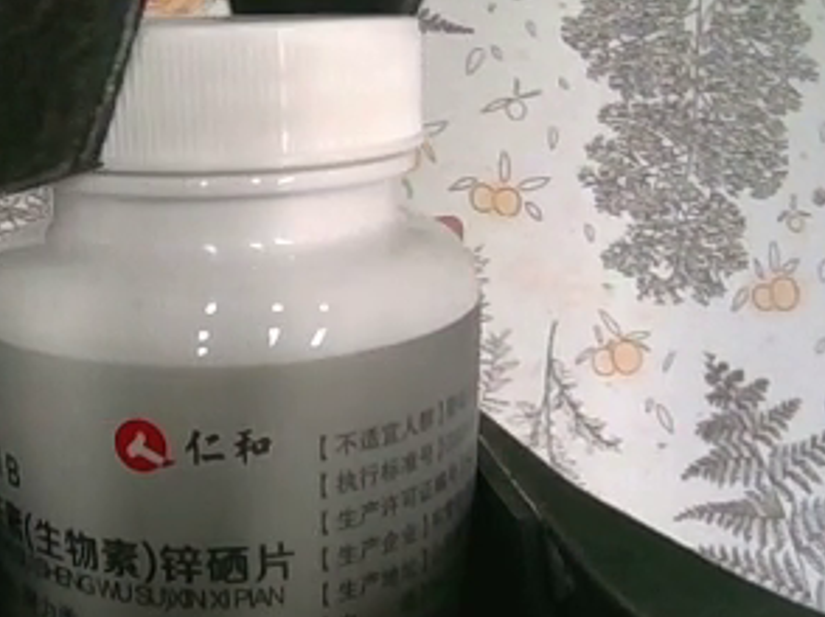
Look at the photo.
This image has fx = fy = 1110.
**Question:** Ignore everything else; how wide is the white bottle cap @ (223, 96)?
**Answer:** about 0.5 inches

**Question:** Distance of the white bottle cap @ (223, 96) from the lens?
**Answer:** about 3.5 inches

